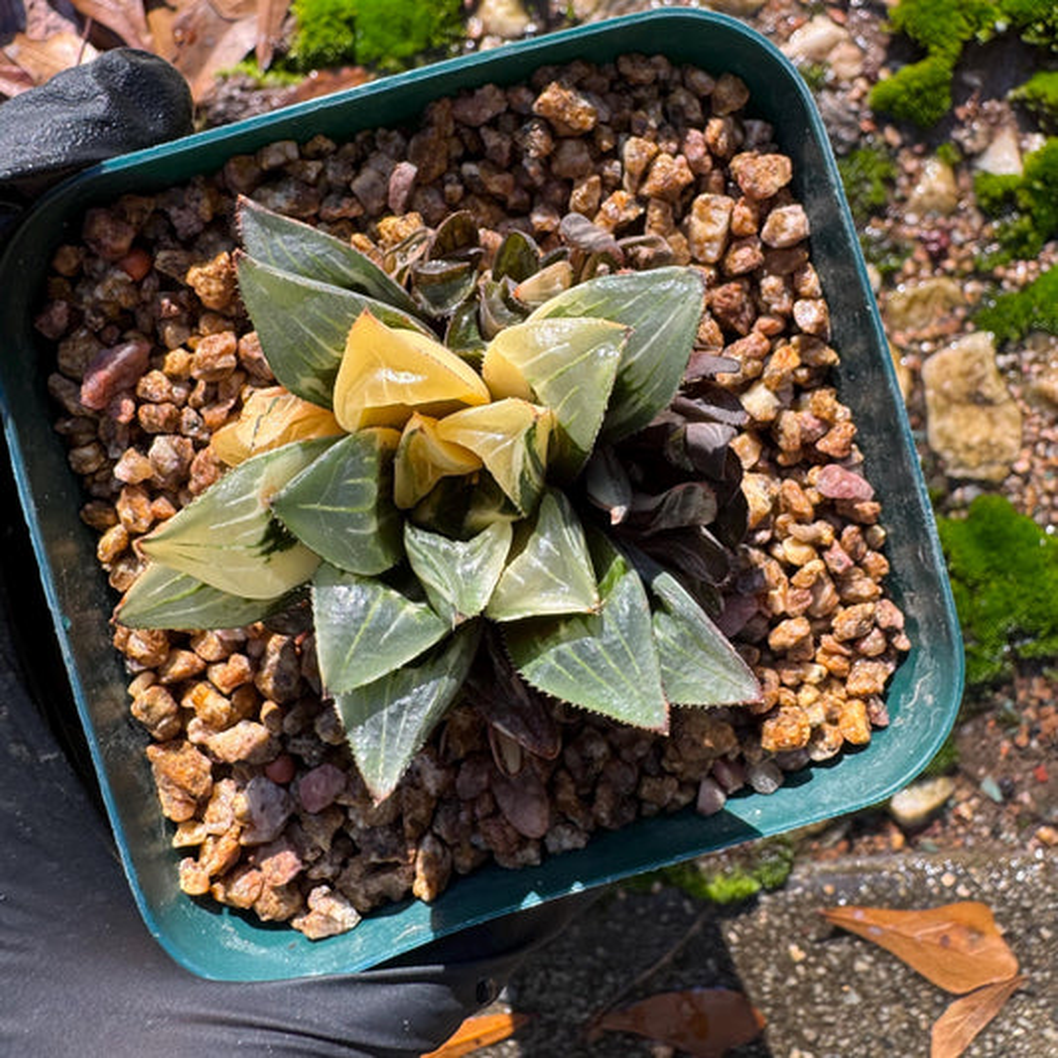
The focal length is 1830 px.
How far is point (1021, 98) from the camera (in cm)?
32.1
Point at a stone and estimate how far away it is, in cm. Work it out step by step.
Location: (971, 411)
Edge pixels: (955, 342), (987, 479)
Size in the image = √((987 − 955)² + (479 − 342)²) = 141 px
True size ≈ 2.5 cm
Distance from the camera = focal length × true size / size in the image = 1830 × 2.5 / 141 = 32.4 cm
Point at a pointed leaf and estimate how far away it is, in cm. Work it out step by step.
Location: (598, 650)
Edge pixels: (592, 538), (628, 723)
Size in the image = √((628 − 592)² + (723 − 538)²) = 188 px
True size ≈ 2.3 cm
Distance from the camera = focal length × true size / size in the image = 1830 × 2.3 / 188 = 22.4 cm
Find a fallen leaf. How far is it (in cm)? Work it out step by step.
Location: (937, 941)
Edge pixels: (822, 912), (1017, 963)
Size in the image = √((1017 − 822)² + (963 − 912)²) = 202 px
True size ≈ 3.7 cm
Distance from the camera = focal length × true size / size in the image = 1830 × 3.7 / 202 = 33.5 cm
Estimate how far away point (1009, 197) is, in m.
0.322
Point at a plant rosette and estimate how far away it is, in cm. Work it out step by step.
Location: (469, 487)
Edge pixels: (225, 427), (731, 552)
Size in the image = √((731 − 225)² + (552 − 427)²) = 521 px
True size ≈ 6.5 cm
Distance from the camera = focal length × true size / size in the image = 1830 × 6.5 / 521 = 22.8 cm
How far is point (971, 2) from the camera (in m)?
0.315
